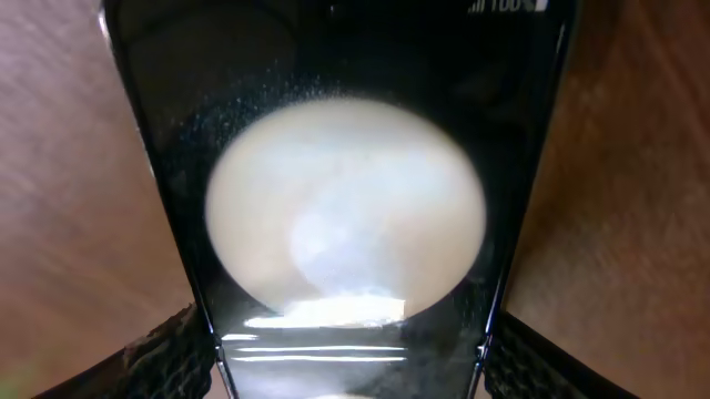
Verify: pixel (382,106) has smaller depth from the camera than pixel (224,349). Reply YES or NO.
YES.
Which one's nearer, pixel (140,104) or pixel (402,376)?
Pixel (140,104) is the nearer one.
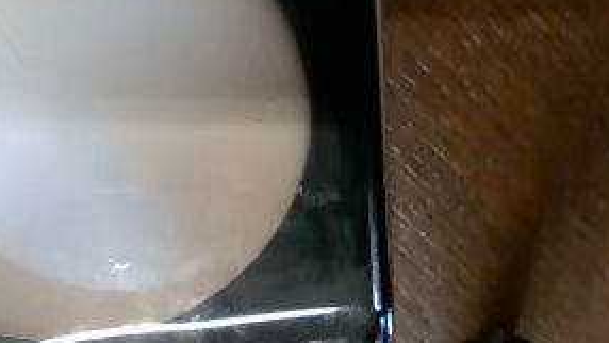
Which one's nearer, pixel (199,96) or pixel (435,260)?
Pixel (199,96) is the nearer one.
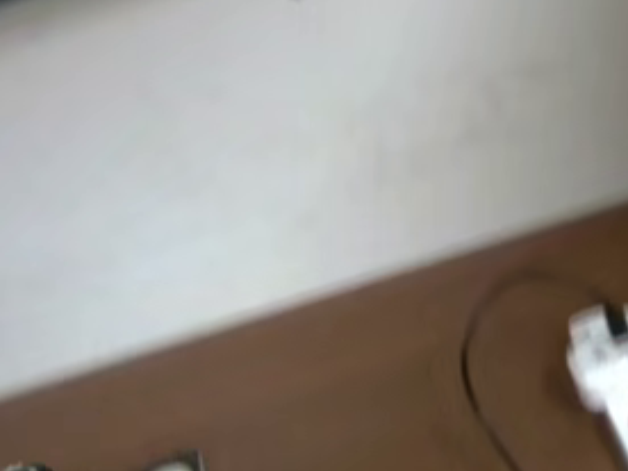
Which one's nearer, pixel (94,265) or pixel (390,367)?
Pixel (390,367) is the nearer one.
